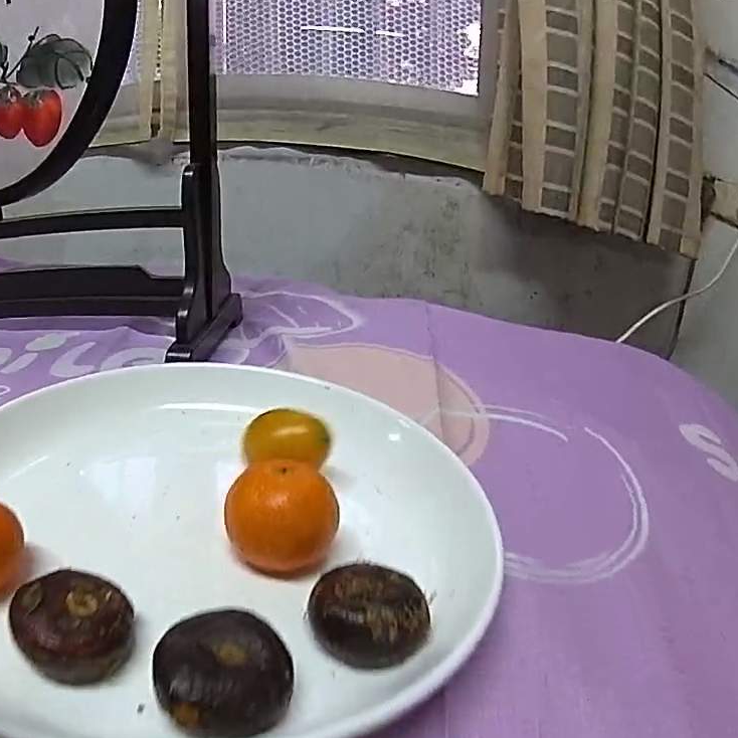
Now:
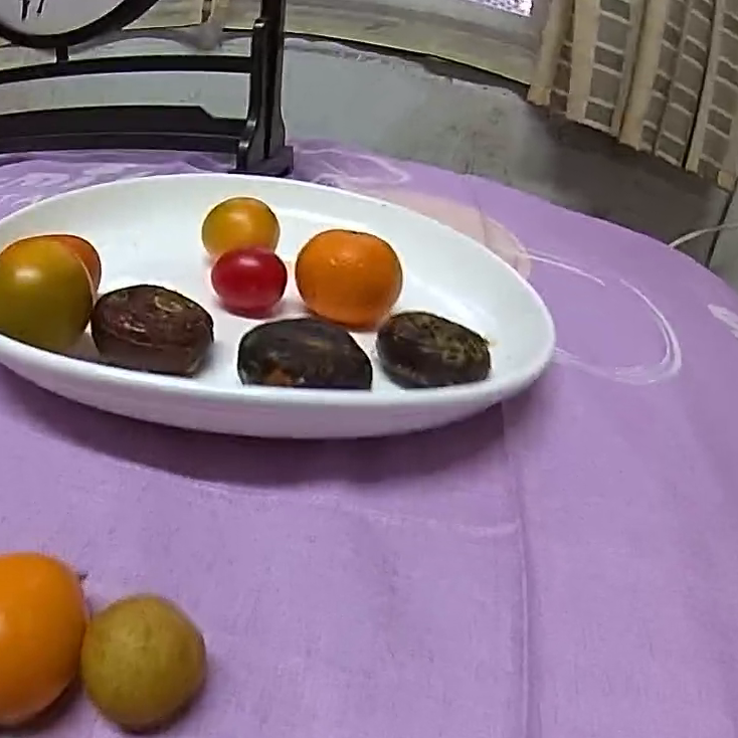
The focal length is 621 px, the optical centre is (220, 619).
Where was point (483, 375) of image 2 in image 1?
[419, 647]
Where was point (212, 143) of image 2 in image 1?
[152, 306]
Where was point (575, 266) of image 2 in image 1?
[535, 419]
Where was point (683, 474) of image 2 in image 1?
[641, 698]
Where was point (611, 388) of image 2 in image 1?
[569, 597]
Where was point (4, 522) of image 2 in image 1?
out of view
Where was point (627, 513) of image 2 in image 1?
out of view
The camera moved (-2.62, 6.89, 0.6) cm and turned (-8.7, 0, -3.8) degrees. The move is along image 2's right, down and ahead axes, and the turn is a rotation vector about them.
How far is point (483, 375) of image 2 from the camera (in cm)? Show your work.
Same point in image 1: (419, 647)
Lens distortion: too large to triangulate
Depth by eye ≈ 19.4 cm
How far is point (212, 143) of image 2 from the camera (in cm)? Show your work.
Same point in image 1: (152, 306)
Lens distortion: too large to triangulate
Depth by eye ≈ 36.5 cm
